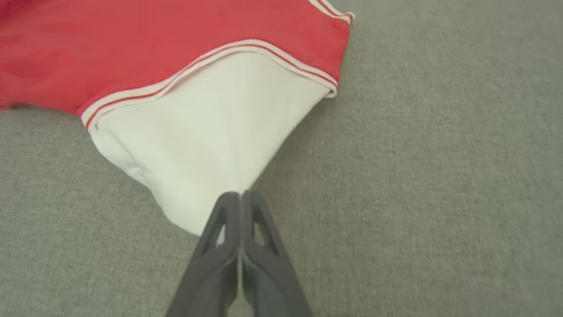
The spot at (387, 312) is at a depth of 154 millimeters.
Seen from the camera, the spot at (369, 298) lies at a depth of 157 millimeters.
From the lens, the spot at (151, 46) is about 246 millimeters away.
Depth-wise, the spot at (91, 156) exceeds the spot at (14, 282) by 40 millimeters.
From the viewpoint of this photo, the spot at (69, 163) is 202 millimeters away.
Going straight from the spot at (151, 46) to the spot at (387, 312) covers 221 millimeters.
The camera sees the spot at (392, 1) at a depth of 284 millimeters.
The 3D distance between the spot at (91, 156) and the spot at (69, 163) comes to 14 millimeters.
